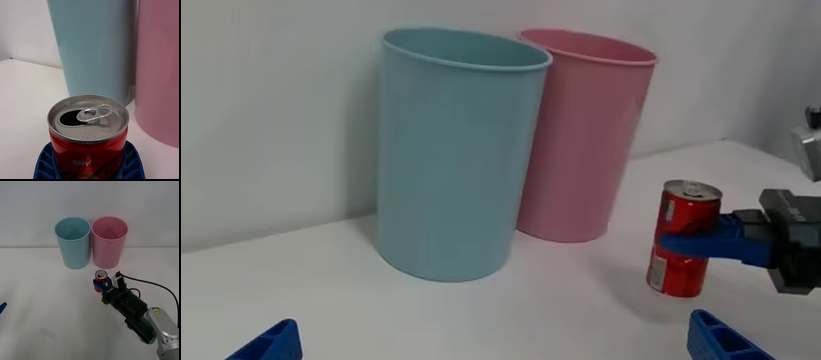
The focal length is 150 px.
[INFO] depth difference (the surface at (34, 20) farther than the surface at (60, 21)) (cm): 29.0
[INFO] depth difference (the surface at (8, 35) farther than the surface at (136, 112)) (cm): 40.2
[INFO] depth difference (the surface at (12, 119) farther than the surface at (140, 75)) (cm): 9.8
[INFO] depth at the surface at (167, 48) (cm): 16.8
